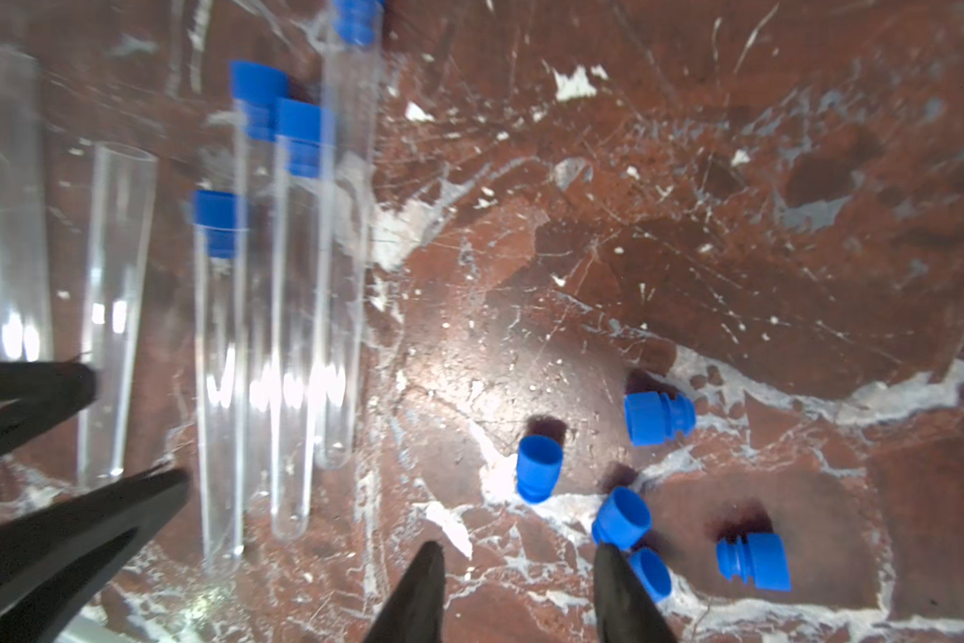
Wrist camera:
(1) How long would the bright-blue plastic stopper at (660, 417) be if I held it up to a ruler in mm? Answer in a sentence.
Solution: The longest measurement of the bright-blue plastic stopper at (660, 417) is around 21 millimetres.
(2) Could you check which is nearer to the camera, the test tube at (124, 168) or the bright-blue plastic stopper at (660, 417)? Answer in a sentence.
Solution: Checking the test tube at (124, 168) against the bright-blue plastic stopper at (660, 417), the one with less depth is the bright-blue plastic stopper.
